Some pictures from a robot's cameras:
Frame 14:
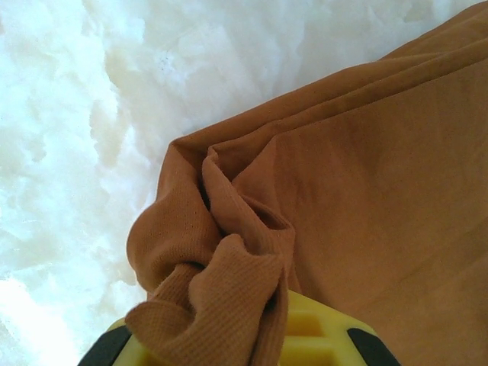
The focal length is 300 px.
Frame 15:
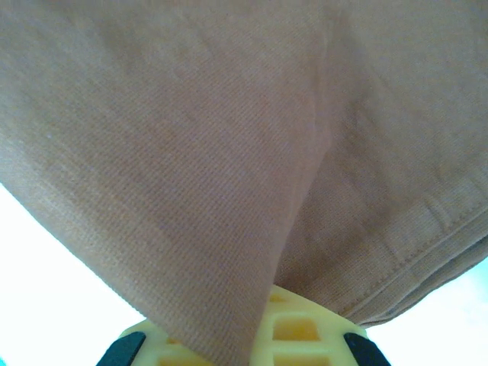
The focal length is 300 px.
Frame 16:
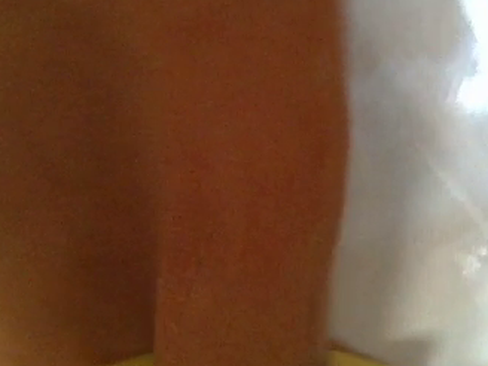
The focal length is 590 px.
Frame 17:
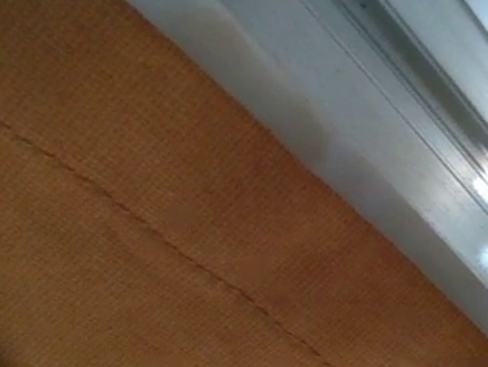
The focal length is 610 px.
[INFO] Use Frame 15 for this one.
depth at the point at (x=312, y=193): 5.5 inches
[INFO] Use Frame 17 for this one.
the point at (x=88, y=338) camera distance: 4.0 inches
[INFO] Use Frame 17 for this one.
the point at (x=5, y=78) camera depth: 3.5 inches
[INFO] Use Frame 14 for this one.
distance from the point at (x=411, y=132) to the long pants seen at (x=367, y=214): 2.0 inches
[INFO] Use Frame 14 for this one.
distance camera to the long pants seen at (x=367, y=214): 6.3 inches
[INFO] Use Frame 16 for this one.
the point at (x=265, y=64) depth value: 2.8 inches
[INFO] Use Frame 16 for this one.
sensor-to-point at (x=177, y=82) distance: 2.8 inches
